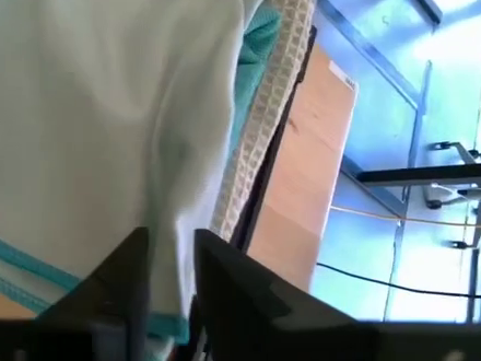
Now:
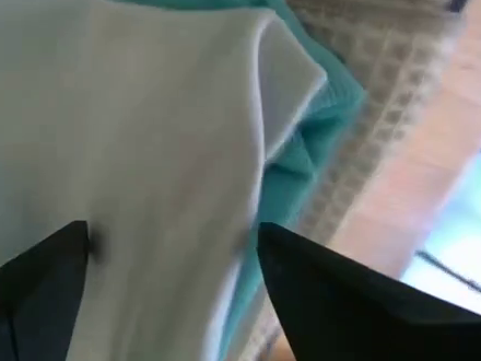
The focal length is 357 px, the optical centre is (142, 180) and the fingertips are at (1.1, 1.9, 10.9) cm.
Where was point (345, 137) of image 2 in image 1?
[273, 49]
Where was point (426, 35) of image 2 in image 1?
out of view
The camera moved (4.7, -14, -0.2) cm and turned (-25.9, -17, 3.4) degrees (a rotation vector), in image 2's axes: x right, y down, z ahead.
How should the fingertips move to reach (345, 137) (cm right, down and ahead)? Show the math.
In image 1: (273, 49)
Lens distortion: small
Without the rotation = (273, 49) rotated by (25.9, 17, -3.4) degrees = (487, -280)
Parallax in y = -280 − 137 = -417 px
Pixels from centre = -280 − 180 = -460 px
Depth = (focal length × move down − pixels from centre × move ahead) ÷ parallax = (357 × (-14) − (-460) × (-0.2)) ÷ (-417) = (-4998 − 92) ÷ (-417) = -5090 ÷ (-417) = 12.2 cm
Right of the camera = (x − centre x) × depth ÷ focal length = (345 − 142) × 12.2 ÷ 357 = 6.9 cm
Down from the camera = (y − centre y) × depth ÷ focal length = (137 − 180) × 12.2 ÷ 357 = -1.5 cm
From the fingertips = (right, down, depth) − fingertips = (6.9, -1.5, 12.2) − (1.1, 1.9, 10.9) = (5.8, -3.4, 1.3) cm
Between the fingers? no
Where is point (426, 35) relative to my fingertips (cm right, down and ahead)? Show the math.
In image 1: out of view, so can't triangulate
Estimated depth ≈ 10.4 cm
Right of the camera = (x − centre x) × depth ÷ focal length = (426 − 142) × 10.4 ÷ 357 = 8.3 cm
Down from the camera = (y − centre y) × depth ÷ focal length = (35 − 180) × 10.4 ÷ 357 = -4.2 cm
From the fingertips = (right, down, depth) − fingertips = (8.3, -4.2, 10.4) − (1.1, 1.9, 10.9) = (7.2, -6.1, -0.5) cm
Between the fingers? no
